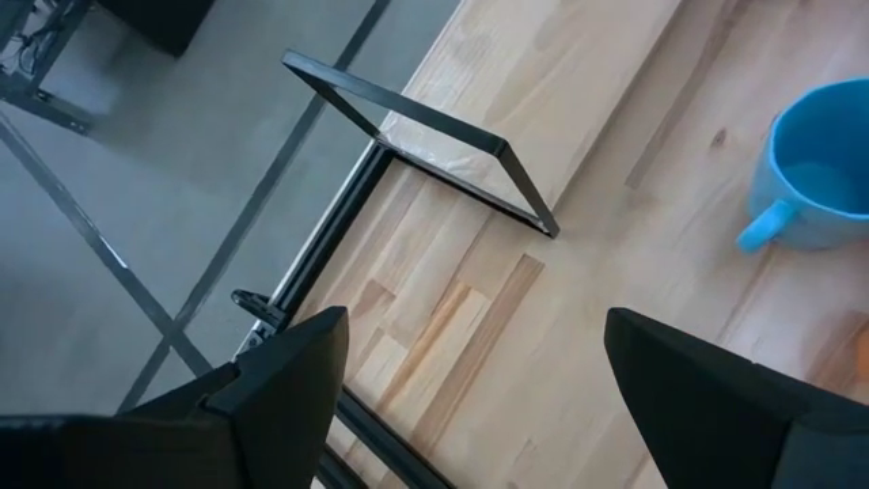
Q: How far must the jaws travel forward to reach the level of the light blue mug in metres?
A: 0.217 m
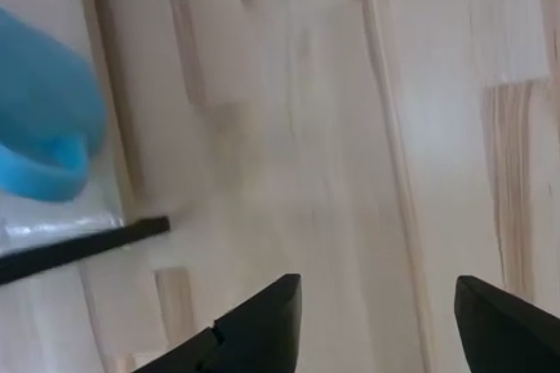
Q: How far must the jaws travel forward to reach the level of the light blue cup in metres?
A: 0.063 m
